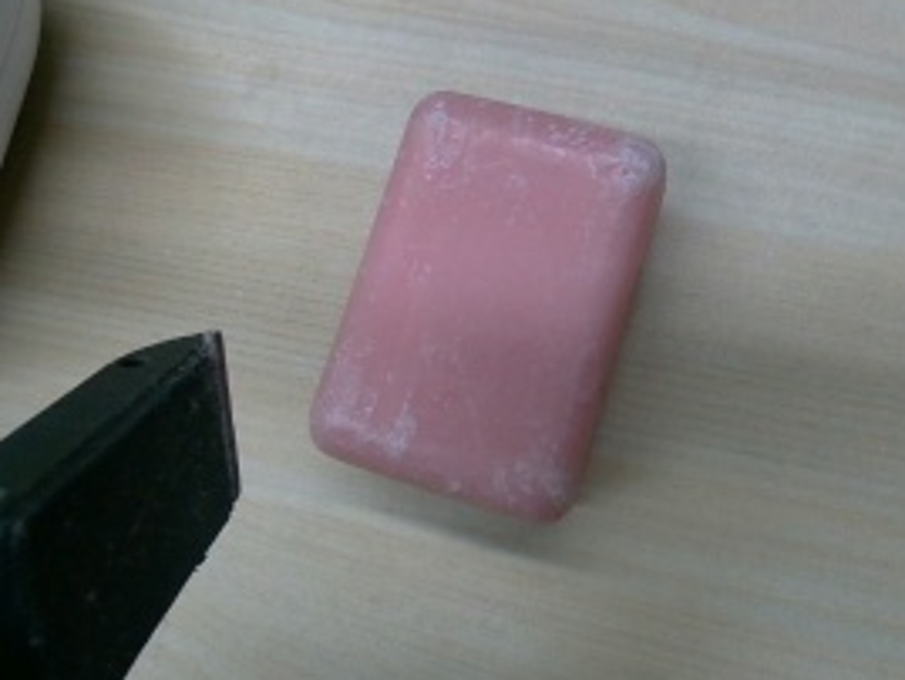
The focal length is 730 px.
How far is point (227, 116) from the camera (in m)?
0.183
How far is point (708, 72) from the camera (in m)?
0.169
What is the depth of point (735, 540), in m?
0.152
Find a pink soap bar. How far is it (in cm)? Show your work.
Position in the image: (459, 405)
Edges: (433, 491), (545, 117)
Size in pixels = √((545 - 433)² + (491 - 117)²) = 390 px
Real size ≈ 7.3 cm
Distance = focal length · real size / size in pixels = 730 · 7.3 / 390 = 13.7 cm
